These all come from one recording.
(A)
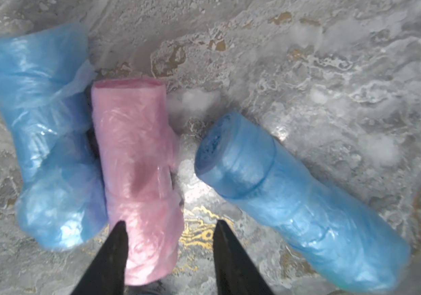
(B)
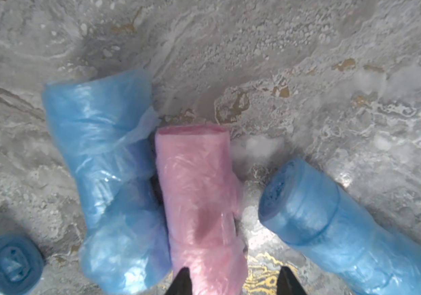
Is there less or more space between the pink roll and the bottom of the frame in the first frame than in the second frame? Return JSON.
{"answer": "more"}
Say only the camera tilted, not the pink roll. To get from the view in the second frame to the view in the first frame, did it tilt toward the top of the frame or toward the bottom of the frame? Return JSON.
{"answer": "toward the bottom of the frame"}
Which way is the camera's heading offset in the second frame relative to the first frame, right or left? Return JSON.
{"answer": "left"}
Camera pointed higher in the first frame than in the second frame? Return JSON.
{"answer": "no"}
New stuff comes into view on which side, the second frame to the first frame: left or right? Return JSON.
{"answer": "right"}
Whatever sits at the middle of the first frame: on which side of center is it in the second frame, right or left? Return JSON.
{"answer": "right"}
